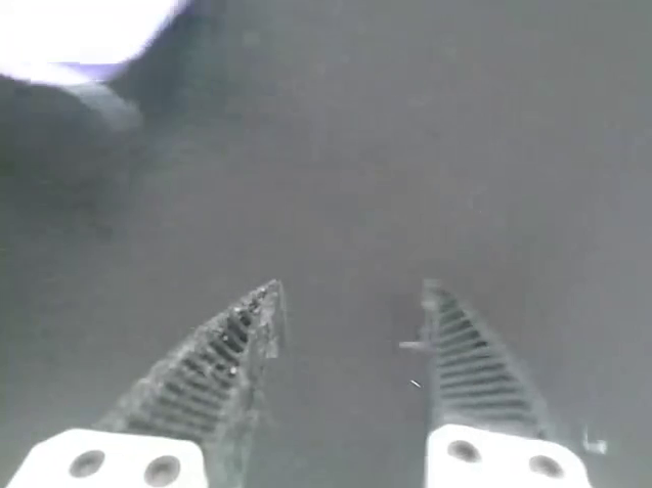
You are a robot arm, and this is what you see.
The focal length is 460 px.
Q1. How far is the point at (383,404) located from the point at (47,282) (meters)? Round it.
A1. 0.20

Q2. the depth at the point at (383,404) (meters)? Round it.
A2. 0.29

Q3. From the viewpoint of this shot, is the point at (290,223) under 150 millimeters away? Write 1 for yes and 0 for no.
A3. 0

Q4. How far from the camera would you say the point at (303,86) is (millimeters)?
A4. 245

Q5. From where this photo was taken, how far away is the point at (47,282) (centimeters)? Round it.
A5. 24

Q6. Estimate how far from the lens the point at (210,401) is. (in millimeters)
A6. 94

